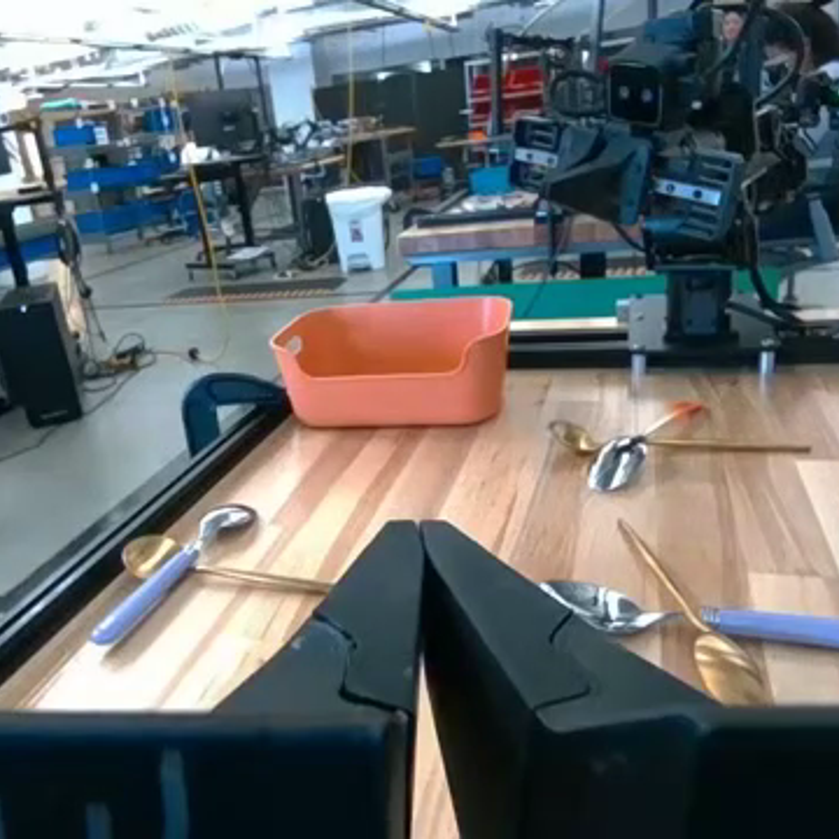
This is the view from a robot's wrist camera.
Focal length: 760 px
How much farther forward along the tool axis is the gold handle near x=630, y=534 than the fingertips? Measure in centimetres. Something like 30.3 centimetres.
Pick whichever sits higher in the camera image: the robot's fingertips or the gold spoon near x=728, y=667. The robot's fingertips are higher in the camera image.
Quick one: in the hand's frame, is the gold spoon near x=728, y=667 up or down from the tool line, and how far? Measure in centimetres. Go 15.9 centimetres down.
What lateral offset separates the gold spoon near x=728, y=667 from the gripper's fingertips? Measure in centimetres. Roughly 15.6 centimetres right.
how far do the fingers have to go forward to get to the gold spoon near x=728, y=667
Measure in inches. 7.1 inches ahead.
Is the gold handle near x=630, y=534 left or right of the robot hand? It's right for the gold handle near x=630, y=534.
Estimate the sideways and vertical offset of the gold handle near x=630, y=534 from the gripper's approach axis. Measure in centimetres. Go 15.4 centimetres right and 15.8 centimetres down.
